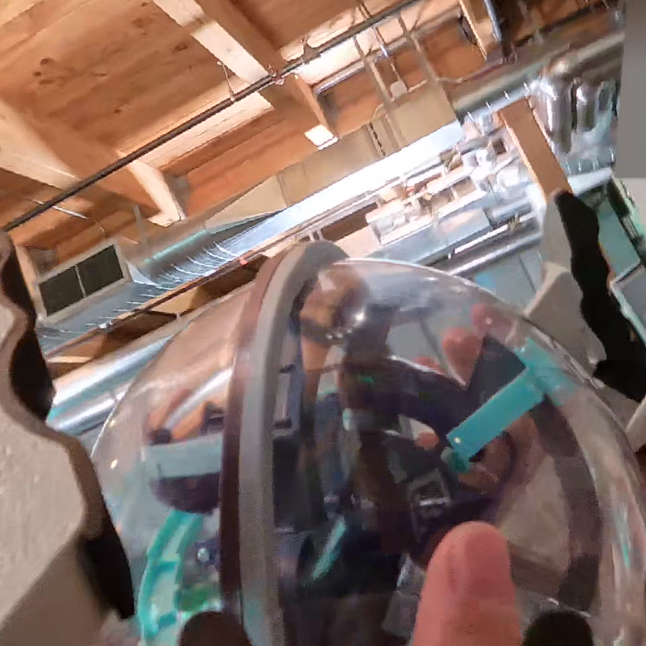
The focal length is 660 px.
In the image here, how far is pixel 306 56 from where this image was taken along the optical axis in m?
3.104

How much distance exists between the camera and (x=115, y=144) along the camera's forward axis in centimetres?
437.3

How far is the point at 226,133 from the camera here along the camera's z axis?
15.387 ft

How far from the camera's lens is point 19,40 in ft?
10.695

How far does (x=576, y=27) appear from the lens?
144.28 inches

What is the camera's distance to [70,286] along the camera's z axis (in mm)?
4461

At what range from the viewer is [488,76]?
3.739 meters

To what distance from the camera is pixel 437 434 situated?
14.4cm
